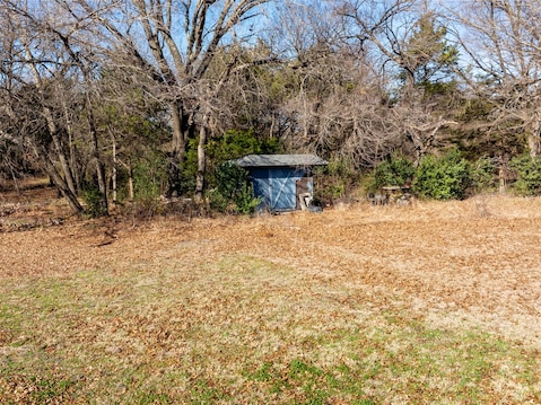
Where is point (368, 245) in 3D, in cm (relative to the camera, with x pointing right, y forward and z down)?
(210, 917, 92)

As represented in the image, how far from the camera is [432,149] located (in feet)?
70.2

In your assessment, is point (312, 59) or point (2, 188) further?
point (2, 188)

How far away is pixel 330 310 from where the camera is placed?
533 centimetres

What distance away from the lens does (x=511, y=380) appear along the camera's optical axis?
3.66 metres

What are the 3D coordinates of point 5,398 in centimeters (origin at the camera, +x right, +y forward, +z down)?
(-222, 343, 164)

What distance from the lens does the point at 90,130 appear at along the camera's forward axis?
41.2ft

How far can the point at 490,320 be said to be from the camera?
495cm

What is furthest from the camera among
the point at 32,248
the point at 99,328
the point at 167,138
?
the point at 167,138

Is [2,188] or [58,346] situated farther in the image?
[2,188]

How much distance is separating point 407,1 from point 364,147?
7.67 metres

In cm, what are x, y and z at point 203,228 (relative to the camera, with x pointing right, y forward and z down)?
(-182, 1145, 71)

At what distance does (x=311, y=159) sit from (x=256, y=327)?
34.0 ft

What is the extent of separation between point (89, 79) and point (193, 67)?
553 cm

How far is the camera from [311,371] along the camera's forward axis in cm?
387

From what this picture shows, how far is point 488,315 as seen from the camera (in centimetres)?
513

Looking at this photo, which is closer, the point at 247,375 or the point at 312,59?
the point at 247,375

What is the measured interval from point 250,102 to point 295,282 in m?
10.9

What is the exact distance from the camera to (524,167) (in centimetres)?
1692

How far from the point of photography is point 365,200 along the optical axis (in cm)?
1574

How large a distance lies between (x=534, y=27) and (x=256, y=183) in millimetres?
9597

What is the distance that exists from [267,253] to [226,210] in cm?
477

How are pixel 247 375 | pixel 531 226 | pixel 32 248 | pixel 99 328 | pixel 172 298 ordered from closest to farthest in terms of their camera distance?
pixel 247 375 < pixel 99 328 < pixel 172 298 < pixel 32 248 < pixel 531 226
